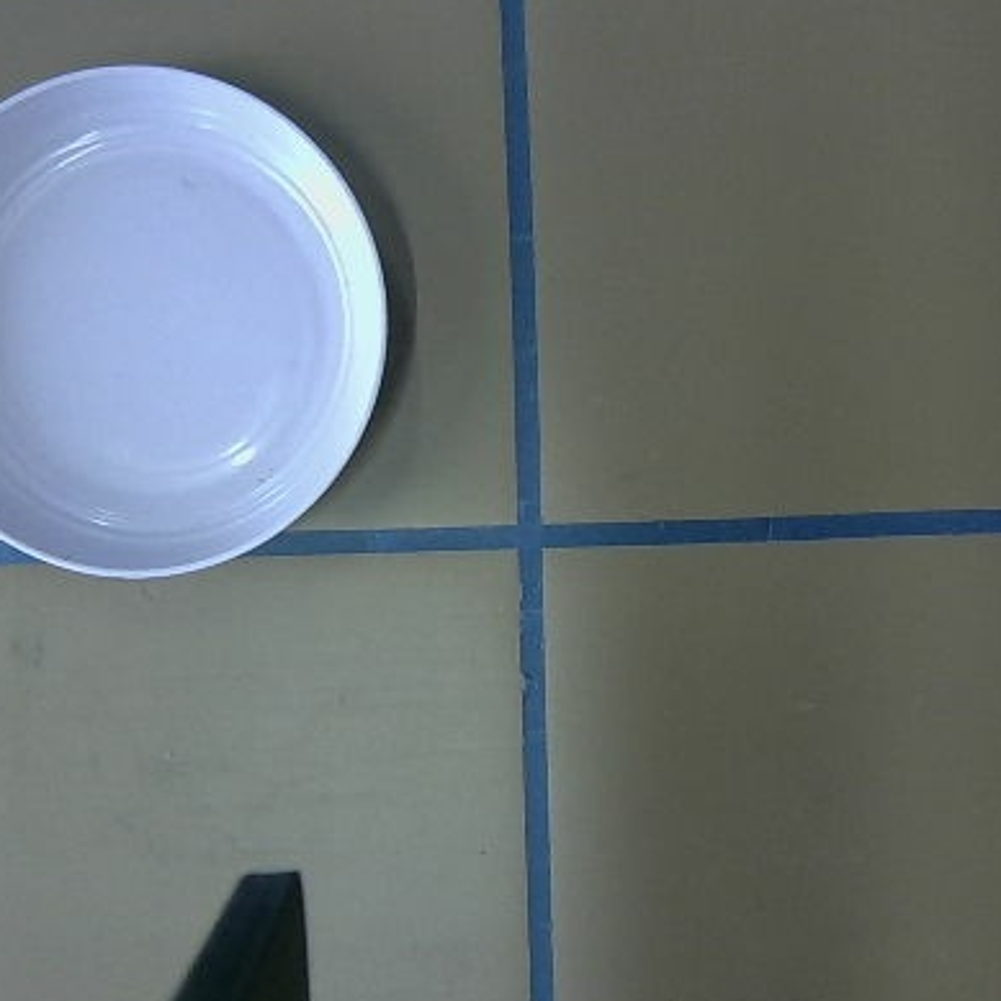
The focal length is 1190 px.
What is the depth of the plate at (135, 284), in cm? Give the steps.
Actual size ≈ 19.8 cm
Edges: (133, 68), (133, 575)
Apparent size = 575 - 68 = 507 px
Depth = focal length × actual size / apparent size = 1190 × 19.8 / 507 = 46.5 cm
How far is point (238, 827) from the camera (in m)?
0.491
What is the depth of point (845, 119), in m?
0.479
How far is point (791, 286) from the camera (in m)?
0.481
